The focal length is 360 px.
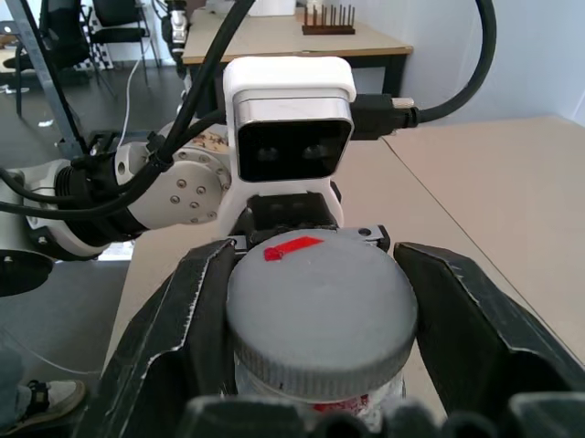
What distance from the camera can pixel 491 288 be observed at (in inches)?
2.69

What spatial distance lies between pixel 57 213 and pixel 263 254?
0.536 ft

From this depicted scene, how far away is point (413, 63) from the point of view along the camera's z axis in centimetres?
108.6

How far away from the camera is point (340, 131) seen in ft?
0.431

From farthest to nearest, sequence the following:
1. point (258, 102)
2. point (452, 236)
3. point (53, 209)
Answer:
point (452, 236), point (53, 209), point (258, 102)

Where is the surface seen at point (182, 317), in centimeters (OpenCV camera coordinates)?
(-1.8, 1.7, 6.3)

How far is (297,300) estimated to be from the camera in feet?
0.276

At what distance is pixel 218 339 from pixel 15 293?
240 mm

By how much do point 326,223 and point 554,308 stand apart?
0.321 metres

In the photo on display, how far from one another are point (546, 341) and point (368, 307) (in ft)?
0.110

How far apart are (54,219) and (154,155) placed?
92 mm

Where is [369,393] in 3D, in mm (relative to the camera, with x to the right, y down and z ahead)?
(17, 37, 75)

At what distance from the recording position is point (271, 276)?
91mm

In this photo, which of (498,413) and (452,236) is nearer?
(498,413)

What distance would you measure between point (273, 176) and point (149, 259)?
11.75 inches

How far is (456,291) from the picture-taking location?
0.230 feet

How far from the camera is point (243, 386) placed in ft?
0.273

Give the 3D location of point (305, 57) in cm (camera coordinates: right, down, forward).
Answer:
(0.6, -5.8, 12.9)

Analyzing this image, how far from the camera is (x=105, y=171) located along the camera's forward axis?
0.226m

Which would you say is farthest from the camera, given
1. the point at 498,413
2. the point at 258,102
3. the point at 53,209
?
the point at 53,209

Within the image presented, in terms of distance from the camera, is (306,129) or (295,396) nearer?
(295,396)

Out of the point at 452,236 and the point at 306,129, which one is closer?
the point at 306,129

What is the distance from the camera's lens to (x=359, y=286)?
0.088m
